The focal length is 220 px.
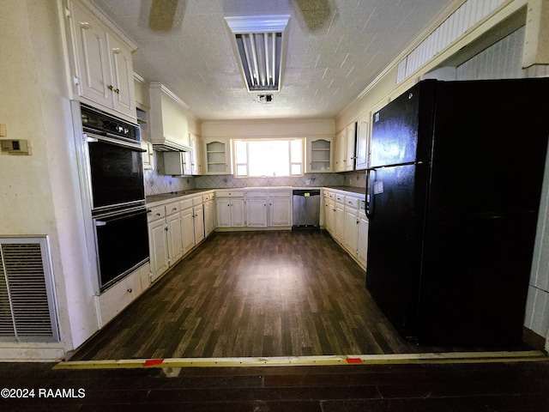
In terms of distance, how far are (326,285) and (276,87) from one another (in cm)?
276

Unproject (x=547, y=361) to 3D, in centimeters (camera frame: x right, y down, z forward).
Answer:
(169, 96, 133)

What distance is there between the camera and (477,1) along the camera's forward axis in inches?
58.2

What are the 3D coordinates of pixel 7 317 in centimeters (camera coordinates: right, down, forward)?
(-172, 71, 139)

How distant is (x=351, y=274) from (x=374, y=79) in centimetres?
262

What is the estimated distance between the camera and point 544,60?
1.18 metres

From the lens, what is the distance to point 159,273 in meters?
2.50

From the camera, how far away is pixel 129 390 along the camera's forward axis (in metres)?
1.21

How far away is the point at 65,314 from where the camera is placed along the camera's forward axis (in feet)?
4.64

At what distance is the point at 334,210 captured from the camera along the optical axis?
13.2ft

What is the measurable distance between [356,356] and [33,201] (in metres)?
2.25

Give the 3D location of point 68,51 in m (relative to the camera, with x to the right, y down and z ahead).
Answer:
(-1.36, -1.02, 1.43)

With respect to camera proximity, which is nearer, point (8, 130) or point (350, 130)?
point (8, 130)

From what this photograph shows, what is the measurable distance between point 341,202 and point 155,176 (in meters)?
3.08

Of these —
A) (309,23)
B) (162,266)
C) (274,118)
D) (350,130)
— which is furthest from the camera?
(274,118)

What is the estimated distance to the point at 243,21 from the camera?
1826 mm

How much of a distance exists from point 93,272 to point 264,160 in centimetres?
434

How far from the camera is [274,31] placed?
6.28ft

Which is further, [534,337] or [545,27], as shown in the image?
[534,337]

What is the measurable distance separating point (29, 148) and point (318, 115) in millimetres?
4610

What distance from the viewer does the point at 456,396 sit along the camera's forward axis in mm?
1142

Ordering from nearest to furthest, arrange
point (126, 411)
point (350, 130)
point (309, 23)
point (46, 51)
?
1. point (126, 411)
2. point (46, 51)
3. point (309, 23)
4. point (350, 130)

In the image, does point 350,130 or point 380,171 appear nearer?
point 380,171
